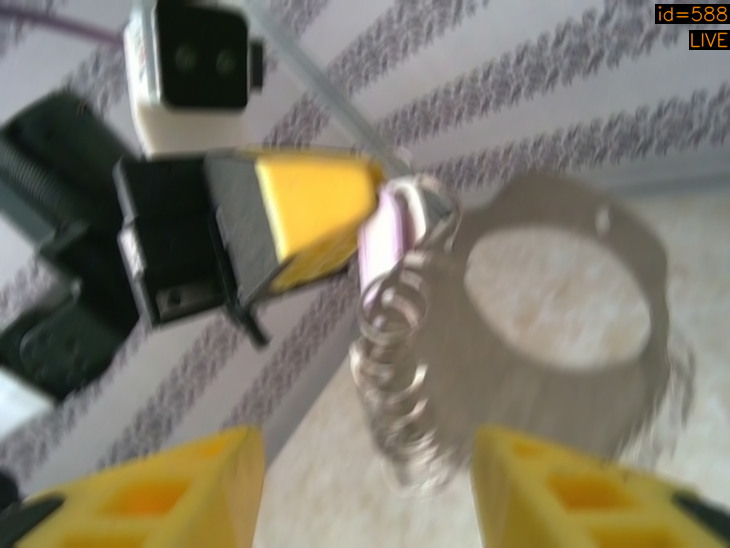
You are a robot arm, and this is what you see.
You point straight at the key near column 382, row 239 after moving 1 cm to the right and 2 cm up.
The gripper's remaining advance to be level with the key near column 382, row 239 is 7 cm.
